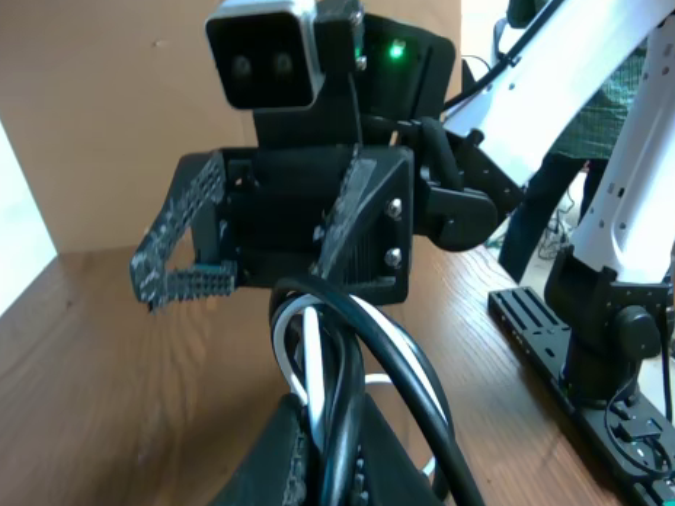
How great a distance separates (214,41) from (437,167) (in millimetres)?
156

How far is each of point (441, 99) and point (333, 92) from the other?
0.100 m

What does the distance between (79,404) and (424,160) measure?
0.498m

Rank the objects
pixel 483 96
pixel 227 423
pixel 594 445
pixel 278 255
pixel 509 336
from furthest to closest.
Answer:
pixel 509 336, pixel 227 423, pixel 594 445, pixel 483 96, pixel 278 255

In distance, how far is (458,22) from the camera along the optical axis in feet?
2.681

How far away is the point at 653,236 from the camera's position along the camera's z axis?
1.216ft

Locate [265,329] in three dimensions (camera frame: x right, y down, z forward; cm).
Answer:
(-10.0, 10.6, 65.4)

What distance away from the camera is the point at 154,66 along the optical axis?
786 mm

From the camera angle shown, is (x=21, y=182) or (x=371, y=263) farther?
(x=21, y=182)

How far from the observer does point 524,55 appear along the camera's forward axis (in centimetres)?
30.4

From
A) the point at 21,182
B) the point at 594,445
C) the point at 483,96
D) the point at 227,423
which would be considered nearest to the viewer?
the point at 483,96

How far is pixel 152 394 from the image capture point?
554mm

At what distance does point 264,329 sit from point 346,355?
0.576m

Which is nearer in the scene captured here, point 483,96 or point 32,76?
point 483,96

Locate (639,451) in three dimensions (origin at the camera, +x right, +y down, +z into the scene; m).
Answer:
(0.260, 0.171, 0.409)

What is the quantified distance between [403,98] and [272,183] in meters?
0.101

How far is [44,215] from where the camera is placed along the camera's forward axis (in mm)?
887

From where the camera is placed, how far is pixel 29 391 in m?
0.574

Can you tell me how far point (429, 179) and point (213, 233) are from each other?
142mm

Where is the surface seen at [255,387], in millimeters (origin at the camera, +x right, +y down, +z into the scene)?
(-96, 157, 551)

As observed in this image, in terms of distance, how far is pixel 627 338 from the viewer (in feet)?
1.280

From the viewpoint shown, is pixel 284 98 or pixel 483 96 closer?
pixel 284 98

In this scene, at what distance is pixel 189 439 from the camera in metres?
0.489
